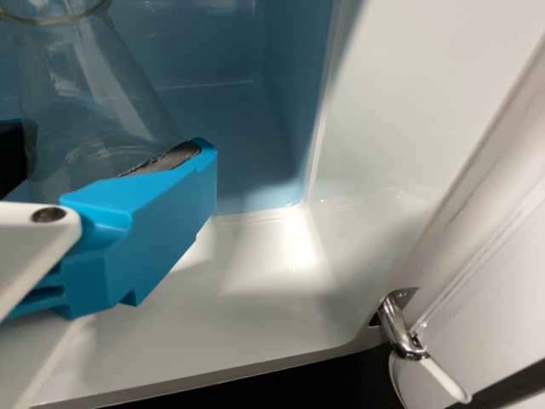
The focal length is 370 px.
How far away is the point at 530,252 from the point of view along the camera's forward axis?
0.294ft

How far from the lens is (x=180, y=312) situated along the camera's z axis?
182 mm

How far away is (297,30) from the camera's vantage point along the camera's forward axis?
19.1 centimetres

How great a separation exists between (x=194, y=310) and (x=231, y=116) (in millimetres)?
151

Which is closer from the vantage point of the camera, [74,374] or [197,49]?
[74,374]

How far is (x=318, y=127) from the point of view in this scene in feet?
0.584

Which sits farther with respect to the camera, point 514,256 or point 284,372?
point 284,372

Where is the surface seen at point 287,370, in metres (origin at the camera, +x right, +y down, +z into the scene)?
(0.009, 0.086, 0.193)

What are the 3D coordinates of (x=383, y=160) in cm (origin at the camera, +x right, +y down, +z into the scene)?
(3.8, -1.5, 12.2)

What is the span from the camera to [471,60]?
0.256 feet

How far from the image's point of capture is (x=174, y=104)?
0.285 metres

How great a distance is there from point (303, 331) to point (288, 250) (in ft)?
0.148

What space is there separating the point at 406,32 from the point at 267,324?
0.136 meters

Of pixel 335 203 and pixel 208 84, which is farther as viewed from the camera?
pixel 208 84

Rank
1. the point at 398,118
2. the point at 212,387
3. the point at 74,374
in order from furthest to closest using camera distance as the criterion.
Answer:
the point at 212,387, the point at 74,374, the point at 398,118

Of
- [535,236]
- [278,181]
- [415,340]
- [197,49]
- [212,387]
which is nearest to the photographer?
[535,236]

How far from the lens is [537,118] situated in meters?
0.076

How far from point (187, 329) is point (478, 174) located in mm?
141

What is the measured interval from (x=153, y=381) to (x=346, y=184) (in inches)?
4.69

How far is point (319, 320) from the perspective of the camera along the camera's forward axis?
7.11 inches

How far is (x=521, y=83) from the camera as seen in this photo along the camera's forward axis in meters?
0.070

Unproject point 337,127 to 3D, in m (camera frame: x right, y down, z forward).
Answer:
(0.029, -0.033, 0.156)

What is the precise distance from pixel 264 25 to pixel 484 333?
227 mm
